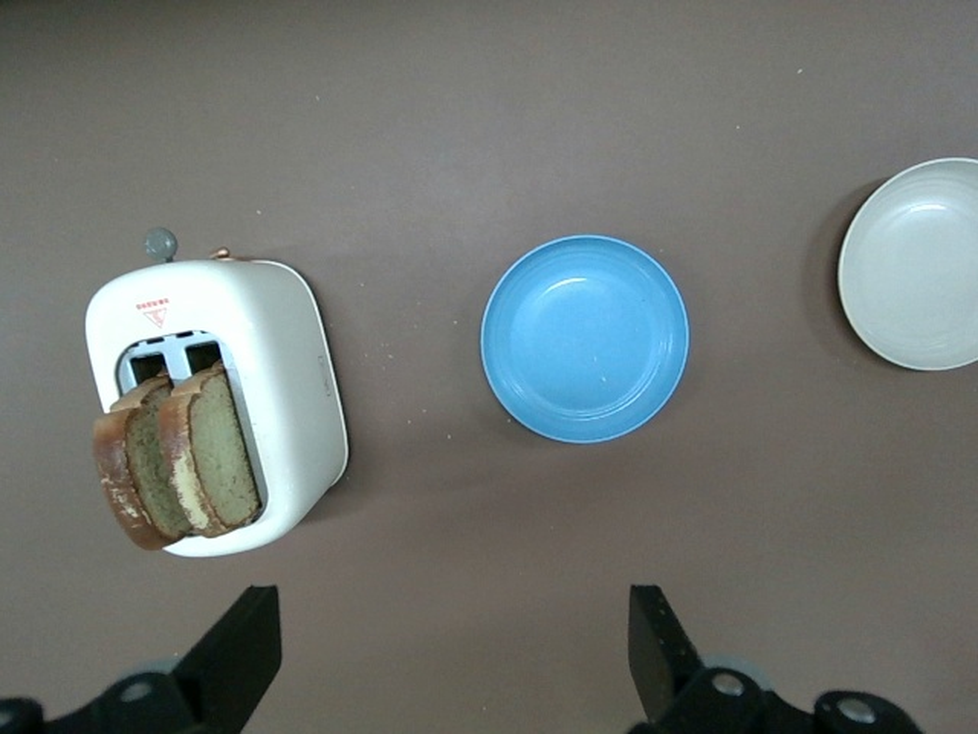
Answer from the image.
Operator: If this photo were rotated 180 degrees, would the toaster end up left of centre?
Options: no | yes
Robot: no
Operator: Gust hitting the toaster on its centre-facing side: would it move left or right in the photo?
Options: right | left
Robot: left
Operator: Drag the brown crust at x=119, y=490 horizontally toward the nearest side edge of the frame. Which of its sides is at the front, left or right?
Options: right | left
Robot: left
